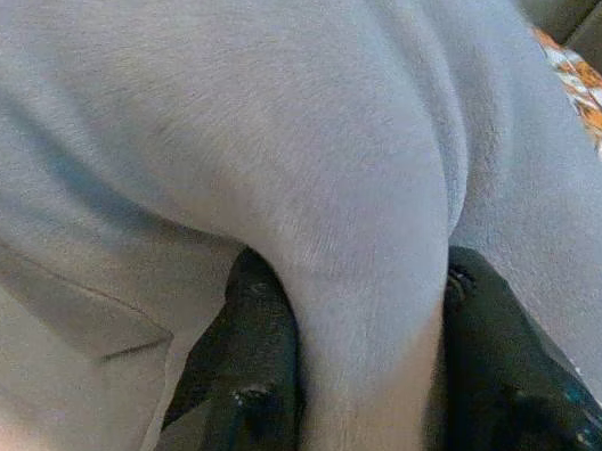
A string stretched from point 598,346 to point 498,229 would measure 31 mm.
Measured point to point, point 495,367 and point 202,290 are 66 mm apart.
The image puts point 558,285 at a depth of 95 mm.
